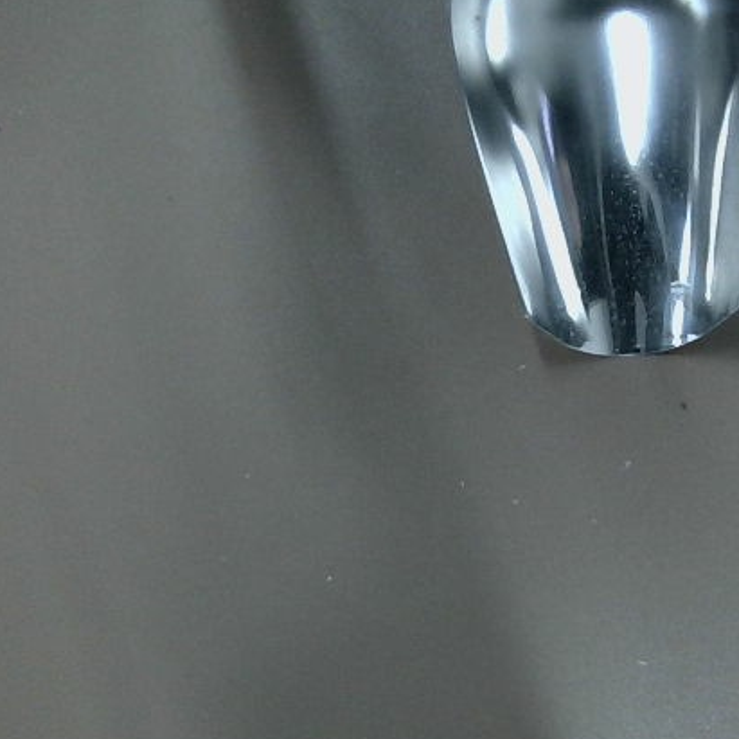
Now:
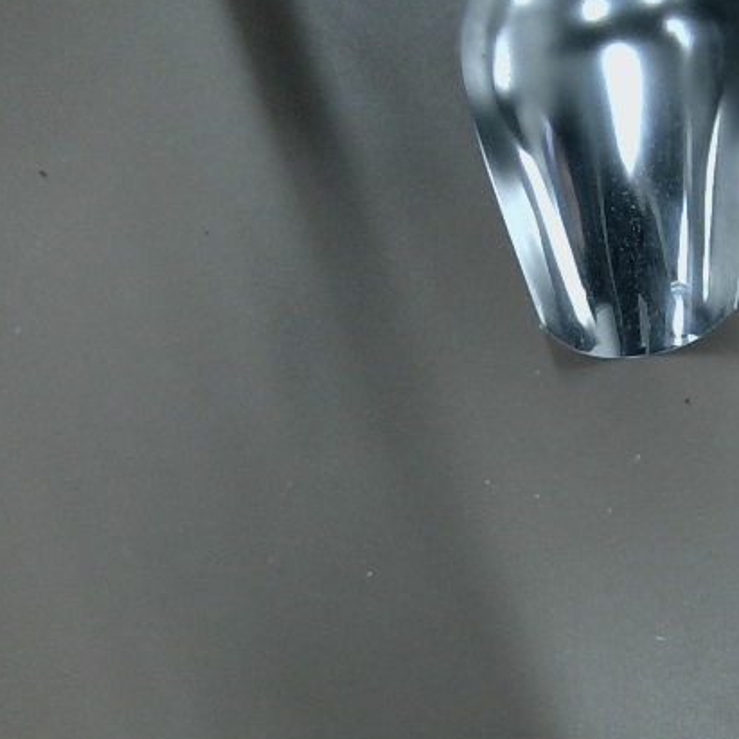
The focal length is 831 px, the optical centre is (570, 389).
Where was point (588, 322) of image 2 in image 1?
[580, 316]
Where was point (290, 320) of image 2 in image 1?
[256, 300]
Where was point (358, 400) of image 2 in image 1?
[326, 389]
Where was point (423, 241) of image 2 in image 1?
[404, 220]
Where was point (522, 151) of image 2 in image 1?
[514, 127]
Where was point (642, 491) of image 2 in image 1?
[631, 502]
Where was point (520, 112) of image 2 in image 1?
[515, 83]
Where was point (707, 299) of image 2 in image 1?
[710, 297]
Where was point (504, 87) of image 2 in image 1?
[498, 54]
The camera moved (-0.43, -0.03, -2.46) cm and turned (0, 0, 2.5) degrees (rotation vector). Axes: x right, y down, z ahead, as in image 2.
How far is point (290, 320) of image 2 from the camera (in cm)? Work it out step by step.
Same point in image 1: (256, 300)
Lens distortion: small
Without the rotation = (256, 300) rotated by (0, 0, -2.5) degrees = (252, 314)
Parallax in x = 252 - 290 = -38 px
Pixels from centre = 252 - 570 = -318 px
Depth = (focal length * move right - pixels from centre * move ahead) / parallax = (831 * (-0.43) - (-318) * (-2.46)) / (-38) = (-357.33 - 782.28) / (-38) = -1139.61 / (-38) = 30.0 cm
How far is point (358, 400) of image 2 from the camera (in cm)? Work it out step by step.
Same point in image 1: (326, 389)
Lens distortion: small
Without the rotation = (326, 389) rotated by (0, 0, -2.5) degrees = (326, 400)
Parallax in x = 326 - 358 = -32 px
Pixels from centre = 326 - 570 = -244 px
Depth = (focal length * move right - pixels from centre * move ahead) / parallax = (831 * (-0.43) - (-244) * (-2.46)) / (-32) = (-357.33 - 600.24) / (-32) = -957.57 / (-32) = 29.9 cm
